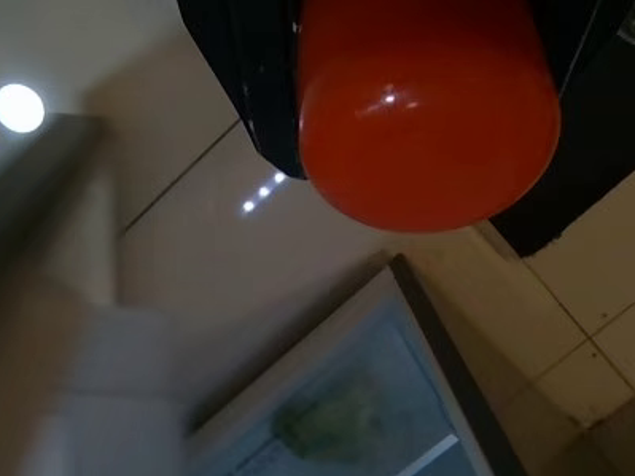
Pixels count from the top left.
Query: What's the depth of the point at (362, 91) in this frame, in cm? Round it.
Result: 6
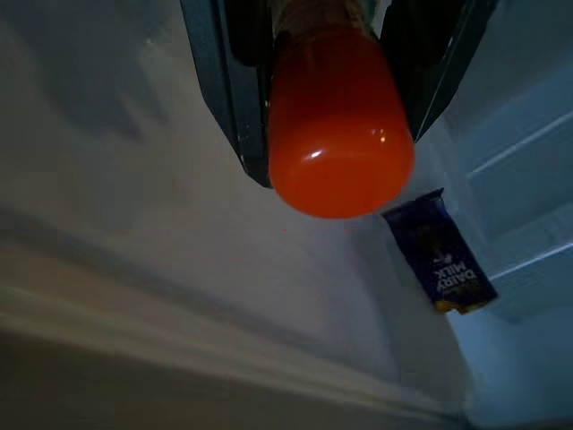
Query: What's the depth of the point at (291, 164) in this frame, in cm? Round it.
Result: 6
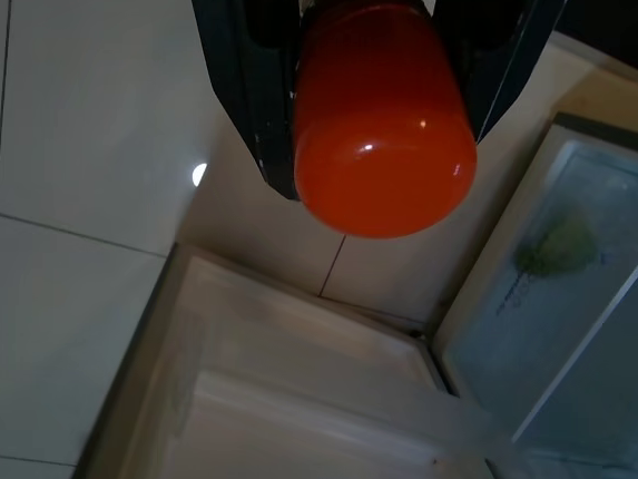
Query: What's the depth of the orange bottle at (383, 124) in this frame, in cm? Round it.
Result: 6
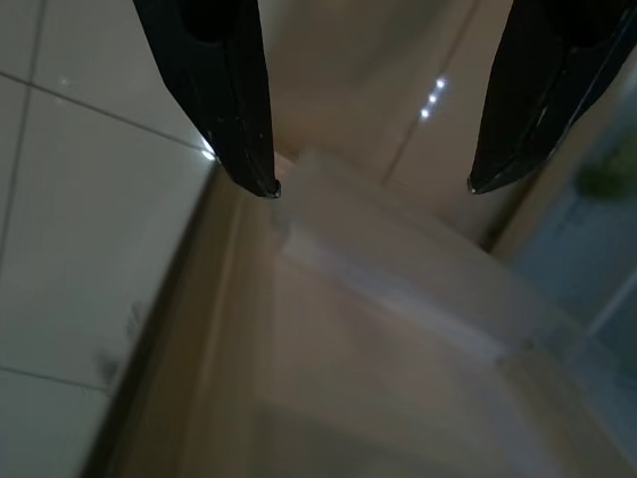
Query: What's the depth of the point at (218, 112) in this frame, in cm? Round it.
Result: 8
